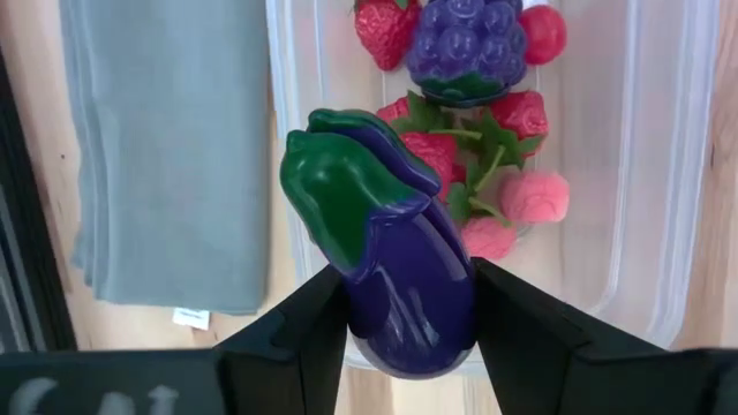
How long is the purple eggplant near <385, 247> at its longest point? Round it. Answer in a sentence. Answer: A ruler laid along the purple eggplant near <385, 247> would read about 7 centimetres.
Not the length, the width: how wide is the purple eggplant near <385, 247>? Round it. Answer in a sentence. Answer: Side to side, the width of the purple eggplant near <385, 247> is about 3 centimetres.
What's the depth to the purple eggplant near <385, 247>? Round it. Answer in a sentence. Answer: The photo places the purple eggplant near <385, 247> at a depth of 8 centimetres.
